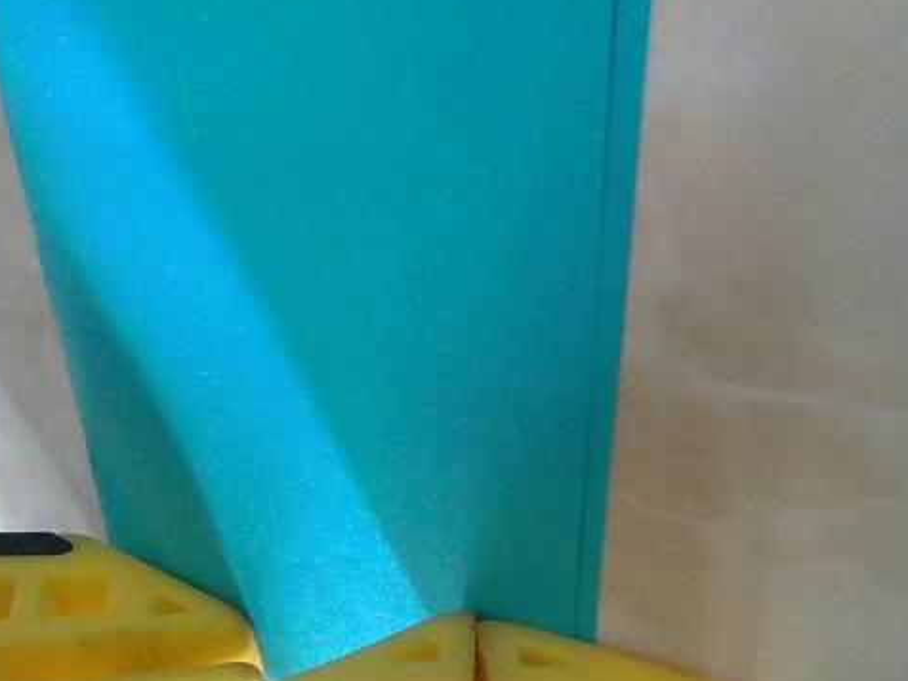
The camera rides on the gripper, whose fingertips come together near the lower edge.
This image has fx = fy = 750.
gripper lateral delta to the teal paper located at <327, 136>: 1.7 cm left
axial distance tip to the teal paper located at <327, 136>: 0.7 cm
EE vertical move in image to aim at the teal paper located at <327, 136>: up
